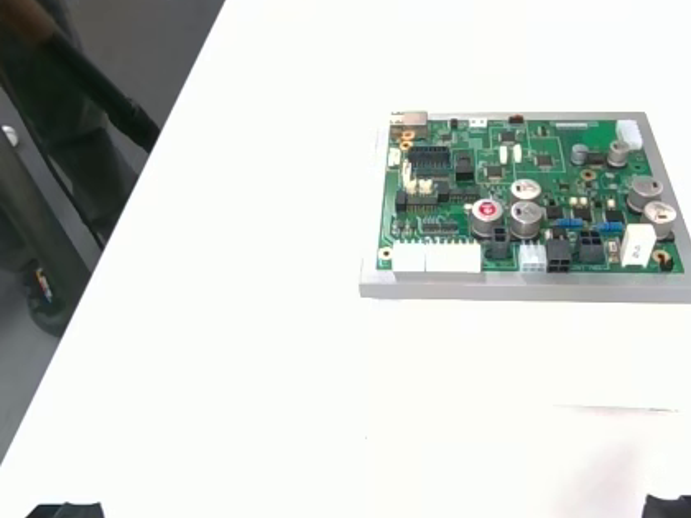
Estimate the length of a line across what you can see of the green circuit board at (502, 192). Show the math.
Actual size ≈ 16.2 cm
Edges: (383, 191), (628, 195)
Size in pixels = √((628 − 383)² + (195 − 191)²) = 245 px
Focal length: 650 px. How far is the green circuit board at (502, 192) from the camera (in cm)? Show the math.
Depth = focal length × actual size / size in pixels = 650 × 16.2 / 245 = 43.0 cm
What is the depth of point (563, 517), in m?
0.422
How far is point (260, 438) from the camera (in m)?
0.472
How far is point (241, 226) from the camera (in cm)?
62.6
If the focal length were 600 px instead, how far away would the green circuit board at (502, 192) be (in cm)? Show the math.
Depth = focal length × actual size / size in pixels = 600 × 16.2 / 245 = 39.7 cm
